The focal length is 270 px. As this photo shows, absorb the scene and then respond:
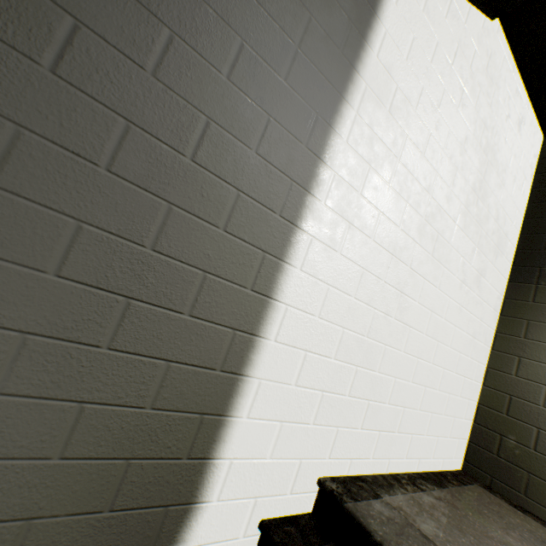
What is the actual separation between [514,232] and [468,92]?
1.47 m

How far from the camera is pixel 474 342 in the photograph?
91.5 inches

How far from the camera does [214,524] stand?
1.10 m

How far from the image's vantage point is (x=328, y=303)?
4.42 ft

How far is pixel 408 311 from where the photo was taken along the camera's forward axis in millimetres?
1734

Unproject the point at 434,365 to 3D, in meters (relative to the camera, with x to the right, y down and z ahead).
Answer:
(1.17, 0.67, 1.98)

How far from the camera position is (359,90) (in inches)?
52.7

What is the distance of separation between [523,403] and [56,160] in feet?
10.9

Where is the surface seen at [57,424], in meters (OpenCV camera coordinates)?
(-0.62, 0.44, 0.79)

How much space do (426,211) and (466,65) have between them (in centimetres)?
109

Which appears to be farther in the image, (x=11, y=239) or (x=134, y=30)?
(x=134, y=30)

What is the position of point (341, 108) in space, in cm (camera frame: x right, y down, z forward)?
(32, -77, 129)

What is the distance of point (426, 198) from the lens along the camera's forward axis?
1743 millimetres

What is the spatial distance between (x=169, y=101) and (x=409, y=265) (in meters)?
1.53

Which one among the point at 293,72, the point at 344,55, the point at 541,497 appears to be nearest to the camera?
the point at 293,72

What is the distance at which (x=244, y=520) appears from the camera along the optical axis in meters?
1.18

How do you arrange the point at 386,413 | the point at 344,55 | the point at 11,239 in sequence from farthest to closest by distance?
the point at 386,413, the point at 344,55, the point at 11,239

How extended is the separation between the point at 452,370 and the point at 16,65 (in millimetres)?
2825

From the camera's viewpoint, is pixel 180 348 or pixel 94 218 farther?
pixel 180 348

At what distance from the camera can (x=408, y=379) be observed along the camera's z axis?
1800 millimetres

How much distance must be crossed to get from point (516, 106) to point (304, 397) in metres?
3.06

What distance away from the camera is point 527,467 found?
2.09m

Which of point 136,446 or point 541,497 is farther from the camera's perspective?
point 541,497
